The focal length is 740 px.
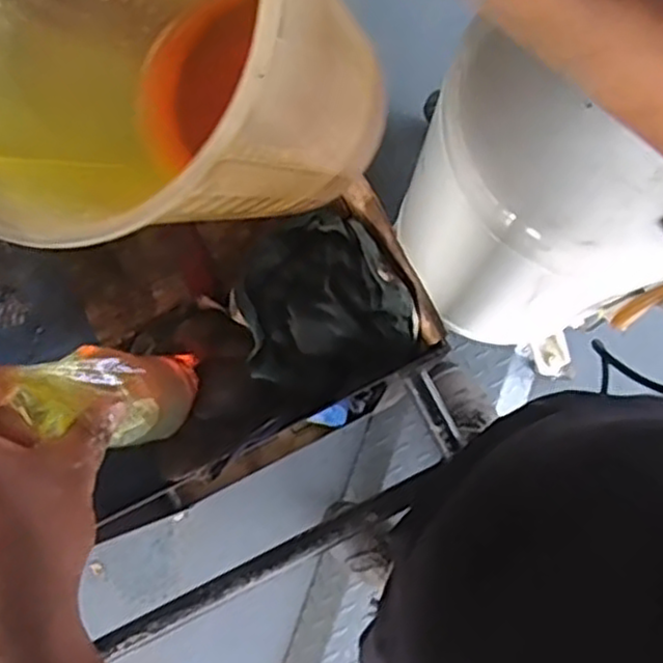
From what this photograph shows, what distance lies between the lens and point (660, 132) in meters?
0.352

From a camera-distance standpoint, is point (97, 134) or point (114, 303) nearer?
point (97, 134)

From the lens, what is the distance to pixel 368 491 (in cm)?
138.4

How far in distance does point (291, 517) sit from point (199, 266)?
87.7 cm

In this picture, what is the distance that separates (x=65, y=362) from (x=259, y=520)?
1030 millimetres

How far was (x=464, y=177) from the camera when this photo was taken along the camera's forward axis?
0.815m

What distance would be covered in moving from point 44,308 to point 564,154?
0.525 metres

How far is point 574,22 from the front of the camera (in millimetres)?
325

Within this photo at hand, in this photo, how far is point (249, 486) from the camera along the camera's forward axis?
4.721 feet

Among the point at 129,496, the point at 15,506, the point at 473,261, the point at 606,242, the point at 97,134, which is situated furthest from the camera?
the point at 473,261

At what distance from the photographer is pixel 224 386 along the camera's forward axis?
618mm

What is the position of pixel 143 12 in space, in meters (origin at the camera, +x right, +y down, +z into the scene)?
(-0.124, -0.210, 0.483)

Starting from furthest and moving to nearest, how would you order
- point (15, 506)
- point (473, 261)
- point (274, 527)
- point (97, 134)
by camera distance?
point (274, 527) → point (473, 261) → point (97, 134) → point (15, 506)

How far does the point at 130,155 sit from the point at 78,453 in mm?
226

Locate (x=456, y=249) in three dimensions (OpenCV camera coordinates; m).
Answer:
(0.216, -0.142, 1.288)

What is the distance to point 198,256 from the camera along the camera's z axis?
0.651 meters

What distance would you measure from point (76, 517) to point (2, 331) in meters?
0.345

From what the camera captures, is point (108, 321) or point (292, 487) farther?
point (292, 487)

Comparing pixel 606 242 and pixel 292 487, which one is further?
pixel 292 487

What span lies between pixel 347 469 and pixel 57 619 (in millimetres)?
1096

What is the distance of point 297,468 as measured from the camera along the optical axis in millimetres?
1435

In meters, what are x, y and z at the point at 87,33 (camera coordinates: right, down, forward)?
(-0.150, -0.183, 0.451)

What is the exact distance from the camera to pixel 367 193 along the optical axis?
0.612 m
